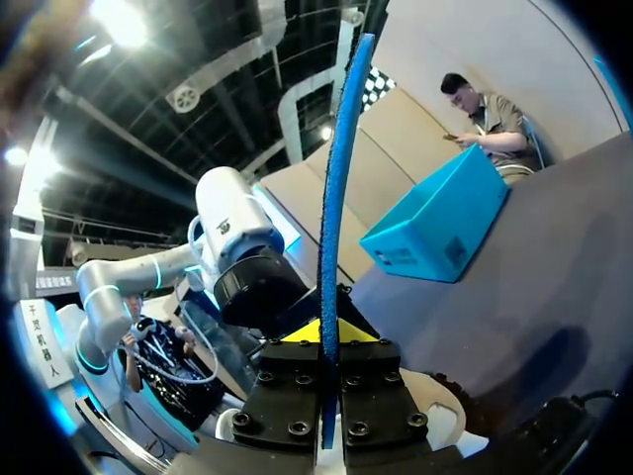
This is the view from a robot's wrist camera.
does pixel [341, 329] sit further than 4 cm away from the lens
Yes.

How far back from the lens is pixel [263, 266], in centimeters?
About 16.1 cm.

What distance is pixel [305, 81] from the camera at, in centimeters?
About 386.7 cm.

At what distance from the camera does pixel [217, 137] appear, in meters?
About 3.755 m.

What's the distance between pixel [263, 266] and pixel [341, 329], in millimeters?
About 90 mm.

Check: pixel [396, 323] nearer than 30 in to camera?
Yes.

